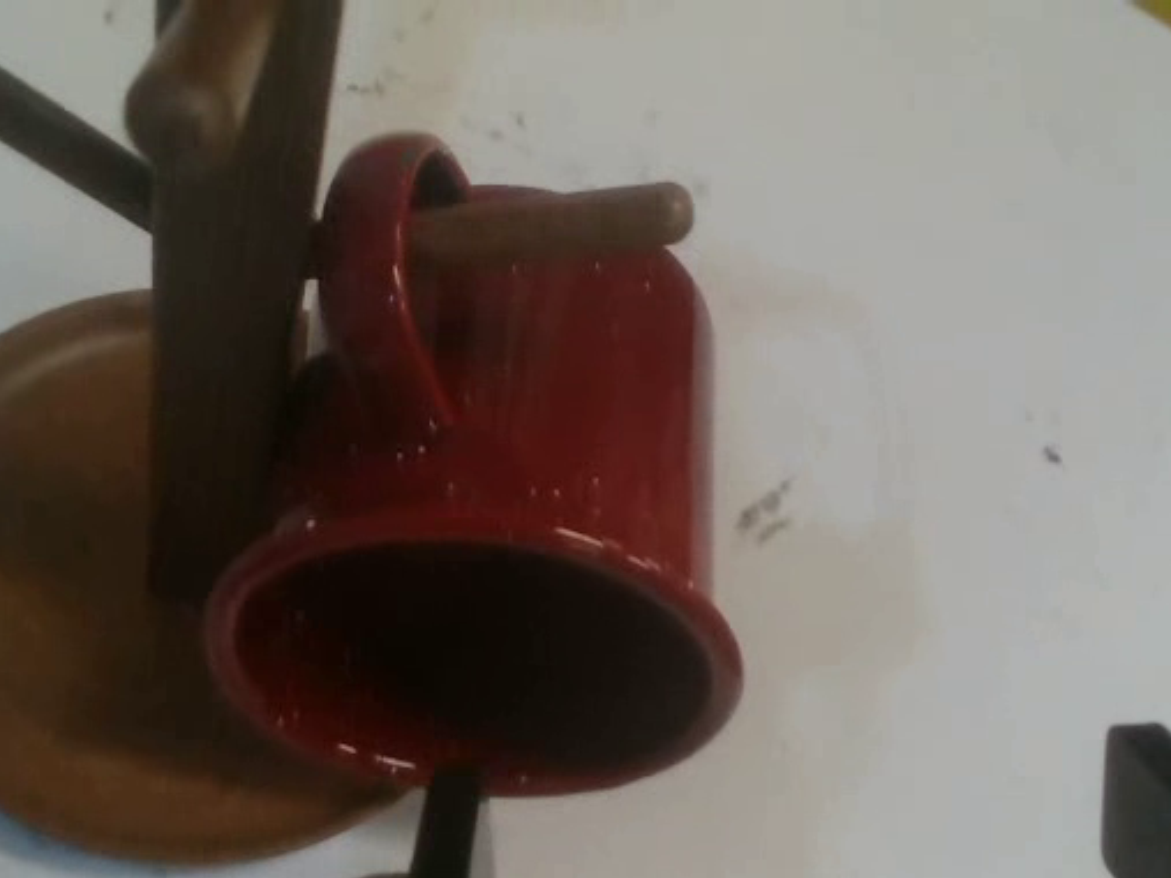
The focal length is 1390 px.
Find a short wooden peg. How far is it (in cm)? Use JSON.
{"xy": [580, 220], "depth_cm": 21.4}
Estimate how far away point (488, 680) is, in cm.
30.6
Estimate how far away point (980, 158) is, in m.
0.48
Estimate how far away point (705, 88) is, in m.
0.46
